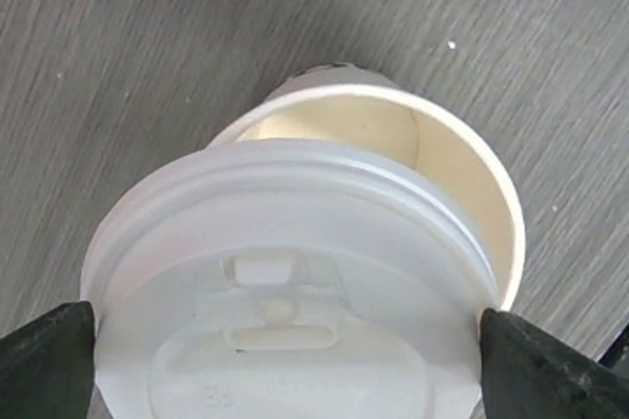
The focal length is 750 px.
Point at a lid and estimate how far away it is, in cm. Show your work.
Location: (289, 285)
Endpoints: (99, 321), (475, 321)
Apparent size = 475 - 99 = 376 px
True size: about 7.0 cm
Distance from the camera = focal length * true size / apparent size = 750 * 7.0 / 376 = 14.0 cm
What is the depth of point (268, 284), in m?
0.13
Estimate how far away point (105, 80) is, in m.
0.28
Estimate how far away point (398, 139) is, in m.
0.27
